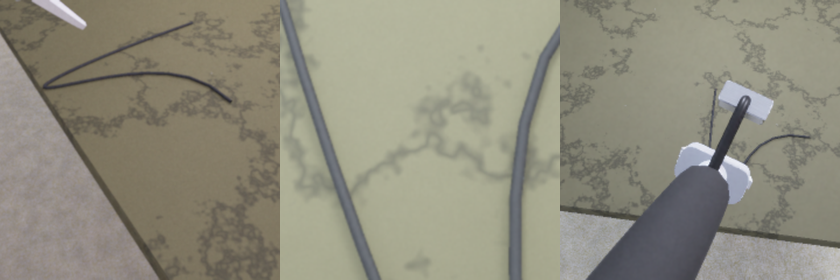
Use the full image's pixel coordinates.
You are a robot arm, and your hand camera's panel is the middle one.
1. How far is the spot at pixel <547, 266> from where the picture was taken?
22 cm.
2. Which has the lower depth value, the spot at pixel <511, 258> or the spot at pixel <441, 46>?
The spot at pixel <511, 258>.
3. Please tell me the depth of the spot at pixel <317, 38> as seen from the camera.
26 cm.
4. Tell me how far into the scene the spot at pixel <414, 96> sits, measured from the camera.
25 cm.
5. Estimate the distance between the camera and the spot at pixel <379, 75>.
26 cm.
